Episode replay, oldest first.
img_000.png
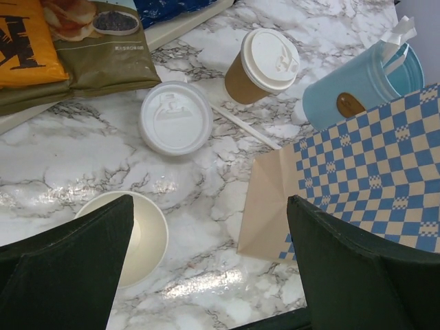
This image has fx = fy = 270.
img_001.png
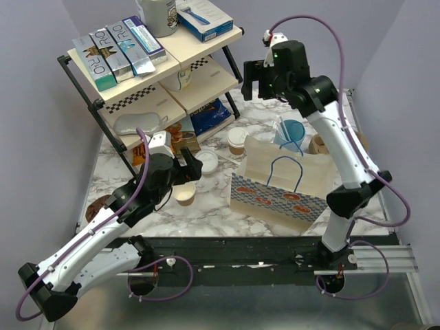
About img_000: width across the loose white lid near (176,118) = 93 mm
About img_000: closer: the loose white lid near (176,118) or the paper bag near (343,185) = the paper bag
